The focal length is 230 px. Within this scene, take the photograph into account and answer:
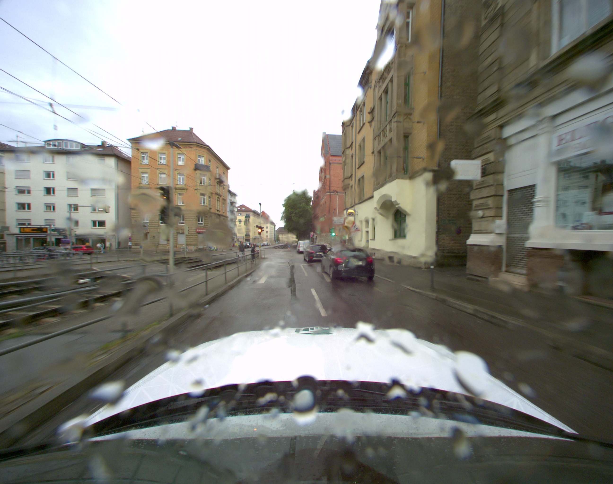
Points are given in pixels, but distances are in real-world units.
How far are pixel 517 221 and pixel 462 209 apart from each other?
4225 millimetres

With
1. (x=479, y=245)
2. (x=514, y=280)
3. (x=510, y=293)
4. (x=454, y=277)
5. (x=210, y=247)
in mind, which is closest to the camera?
(x=510, y=293)

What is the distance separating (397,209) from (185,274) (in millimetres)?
12576

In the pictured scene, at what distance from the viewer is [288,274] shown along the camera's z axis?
37.8 ft

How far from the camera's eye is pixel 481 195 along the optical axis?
748 centimetres

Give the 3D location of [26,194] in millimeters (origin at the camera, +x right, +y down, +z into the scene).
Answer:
(-49408, -7965, 39877)

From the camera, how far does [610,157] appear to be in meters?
6.97

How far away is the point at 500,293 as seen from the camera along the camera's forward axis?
5851 millimetres

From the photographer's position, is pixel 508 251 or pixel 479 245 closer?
pixel 508 251

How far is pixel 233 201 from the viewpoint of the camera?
239 feet

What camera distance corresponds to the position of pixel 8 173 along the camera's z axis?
39397 millimetres

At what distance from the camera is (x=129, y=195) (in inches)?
1753

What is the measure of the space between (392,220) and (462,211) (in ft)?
14.5

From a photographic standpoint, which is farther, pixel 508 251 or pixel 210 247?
pixel 210 247

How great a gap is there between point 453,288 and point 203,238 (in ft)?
144

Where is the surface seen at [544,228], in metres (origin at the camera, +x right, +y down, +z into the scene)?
(5.90, -0.29, 5.80)

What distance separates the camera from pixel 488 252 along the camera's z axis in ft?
23.5

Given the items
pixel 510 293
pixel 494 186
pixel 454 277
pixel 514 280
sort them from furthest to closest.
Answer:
1. pixel 454 277
2. pixel 494 186
3. pixel 514 280
4. pixel 510 293

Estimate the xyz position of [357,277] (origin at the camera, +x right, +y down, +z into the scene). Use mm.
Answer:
(1838, 1421, 8970)

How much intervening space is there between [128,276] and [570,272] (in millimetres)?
15305

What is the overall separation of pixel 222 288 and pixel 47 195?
54.9 m

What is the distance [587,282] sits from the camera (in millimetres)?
5191

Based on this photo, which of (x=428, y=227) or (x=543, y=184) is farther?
(x=428, y=227)
